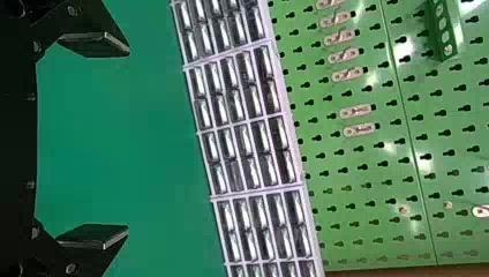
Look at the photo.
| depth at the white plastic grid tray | 57.8cm |
